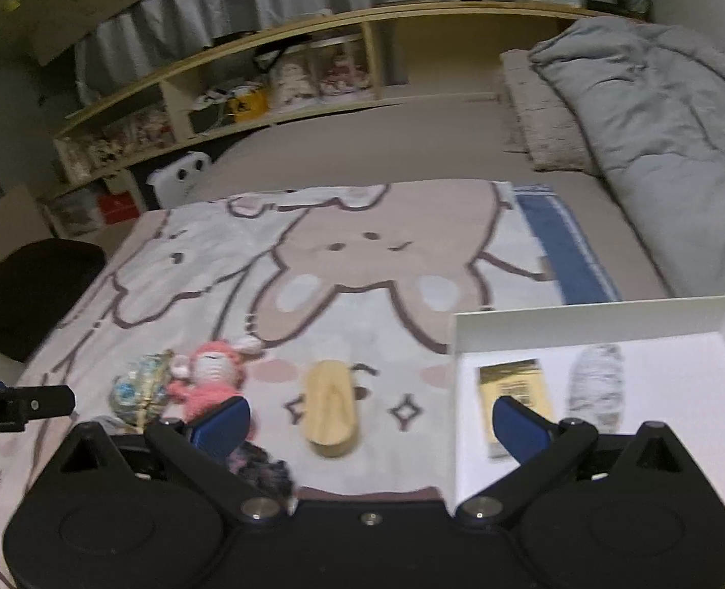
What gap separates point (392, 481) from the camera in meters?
0.27

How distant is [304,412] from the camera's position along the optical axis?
1.033 feet

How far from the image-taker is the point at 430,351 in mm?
362

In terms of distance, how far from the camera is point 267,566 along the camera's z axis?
0.136 ft

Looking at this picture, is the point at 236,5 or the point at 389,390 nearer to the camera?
the point at 389,390

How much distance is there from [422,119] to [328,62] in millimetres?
421

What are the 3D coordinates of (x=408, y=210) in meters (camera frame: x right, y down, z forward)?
(0.068, -0.126, 0.553)

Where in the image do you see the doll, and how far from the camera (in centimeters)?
[212, 375], 32.9 centimeters

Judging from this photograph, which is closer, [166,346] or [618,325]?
[618,325]

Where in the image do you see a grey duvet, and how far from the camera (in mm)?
(671, 132), 417 mm

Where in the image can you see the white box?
[722,319]

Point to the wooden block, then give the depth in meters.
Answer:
[331, 406], 0.316 meters

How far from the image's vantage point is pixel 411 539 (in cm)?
4.8

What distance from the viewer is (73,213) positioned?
1433 millimetres

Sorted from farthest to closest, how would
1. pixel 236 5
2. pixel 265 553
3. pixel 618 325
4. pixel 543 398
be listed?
pixel 236 5 > pixel 618 325 > pixel 543 398 > pixel 265 553

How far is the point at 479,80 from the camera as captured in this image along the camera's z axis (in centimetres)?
109.4

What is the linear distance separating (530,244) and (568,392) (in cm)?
21.1

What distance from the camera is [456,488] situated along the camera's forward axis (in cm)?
24.7

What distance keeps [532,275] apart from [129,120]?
5.283 ft

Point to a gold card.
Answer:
(516, 390)

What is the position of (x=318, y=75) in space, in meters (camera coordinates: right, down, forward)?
(-0.146, -0.711, 1.079)

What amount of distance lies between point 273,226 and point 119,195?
1.23m
